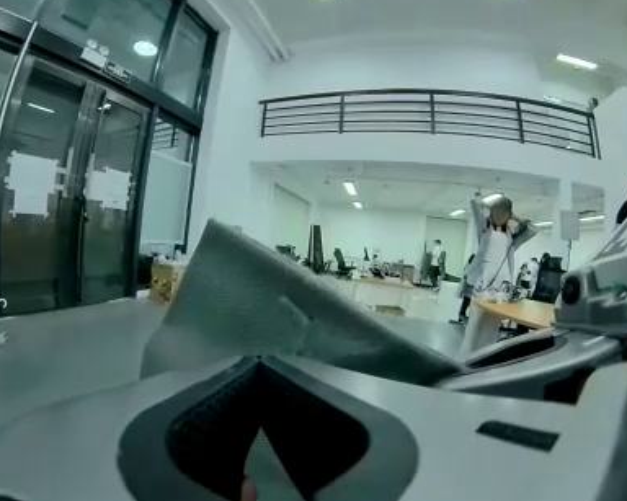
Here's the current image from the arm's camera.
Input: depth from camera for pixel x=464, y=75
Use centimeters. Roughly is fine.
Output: 350 cm.
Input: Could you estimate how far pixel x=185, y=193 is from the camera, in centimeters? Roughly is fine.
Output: Somewhere near 328 cm.
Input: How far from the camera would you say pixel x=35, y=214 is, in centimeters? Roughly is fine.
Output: Looks like 131 cm.
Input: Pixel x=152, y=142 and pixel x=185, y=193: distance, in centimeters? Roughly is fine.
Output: 94 cm or so.
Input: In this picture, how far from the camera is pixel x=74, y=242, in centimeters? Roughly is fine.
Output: Somewhere near 175 cm.
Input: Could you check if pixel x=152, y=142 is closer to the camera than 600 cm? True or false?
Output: true
